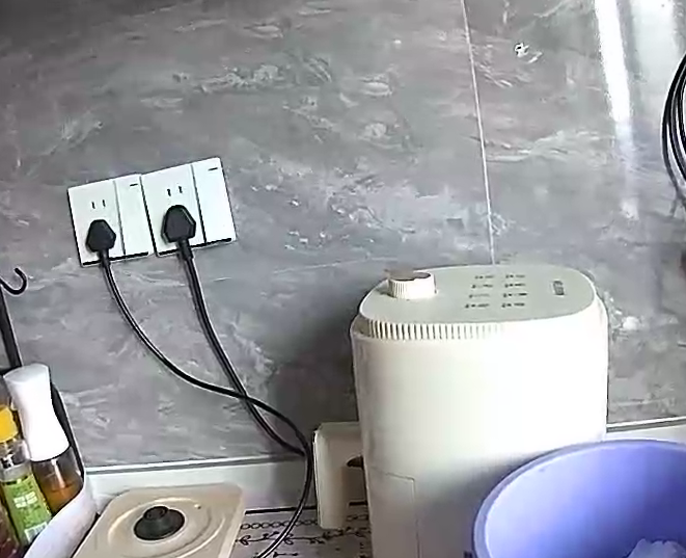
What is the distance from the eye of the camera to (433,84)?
612 millimetres

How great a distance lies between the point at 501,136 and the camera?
24.40 inches

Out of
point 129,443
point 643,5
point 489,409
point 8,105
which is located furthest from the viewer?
point 129,443

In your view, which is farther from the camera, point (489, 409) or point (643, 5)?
point (643, 5)

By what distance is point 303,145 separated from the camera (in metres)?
0.63

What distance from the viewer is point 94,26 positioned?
0.61m

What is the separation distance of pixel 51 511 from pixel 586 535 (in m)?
0.57

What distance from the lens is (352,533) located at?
62.1 cm

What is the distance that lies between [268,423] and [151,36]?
441mm

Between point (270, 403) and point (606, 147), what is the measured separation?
45.7cm

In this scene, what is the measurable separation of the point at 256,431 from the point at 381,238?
0.26 meters

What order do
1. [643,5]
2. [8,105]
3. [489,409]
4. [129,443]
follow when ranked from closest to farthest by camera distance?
[489,409] < [643,5] < [8,105] < [129,443]

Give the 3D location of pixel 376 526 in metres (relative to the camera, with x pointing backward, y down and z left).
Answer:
(-0.509, 0.207, -0.029)

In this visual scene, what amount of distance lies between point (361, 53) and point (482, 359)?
1.121 feet

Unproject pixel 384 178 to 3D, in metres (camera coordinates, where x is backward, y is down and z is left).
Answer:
(-0.635, -0.102, -0.041)

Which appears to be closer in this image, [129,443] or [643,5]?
[643,5]

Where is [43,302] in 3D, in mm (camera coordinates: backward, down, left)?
(-679, 16, 344)

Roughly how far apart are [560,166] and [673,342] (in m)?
0.23

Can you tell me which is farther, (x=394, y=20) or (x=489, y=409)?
(x=394, y=20)

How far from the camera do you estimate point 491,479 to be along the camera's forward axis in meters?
0.44

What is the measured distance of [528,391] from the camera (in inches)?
16.79

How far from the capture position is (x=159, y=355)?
686mm

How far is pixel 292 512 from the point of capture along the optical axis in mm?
675
